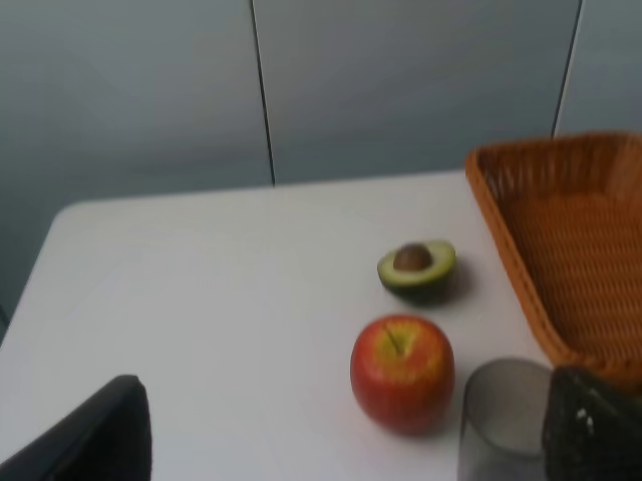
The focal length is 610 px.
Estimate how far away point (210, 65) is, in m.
0.660
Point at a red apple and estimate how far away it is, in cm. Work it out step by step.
Pixel: (401, 374)
Opposite edges: (402, 315), (402, 433)
Apparent span = 433 - 315 = 118 px
Actual span ≈ 8.6 cm
Distance from the camera = focal length · actual span / apparent span = 610 · 8.6 / 118 = 44.5 cm
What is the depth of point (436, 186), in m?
0.700
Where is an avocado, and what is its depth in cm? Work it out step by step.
Pixel: (416, 269)
Opposite edges: (380, 279), (454, 268)
Apparent span = √((454 - 380)² + (279 - 268)²) = 75 px
Actual span ≈ 6.6 cm
Distance from the camera = focal length · actual span / apparent span = 610 · 6.6 / 75 = 53.7 cm
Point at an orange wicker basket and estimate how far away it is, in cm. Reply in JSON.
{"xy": [562, 252], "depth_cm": 58.5}
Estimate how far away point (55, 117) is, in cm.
68.3
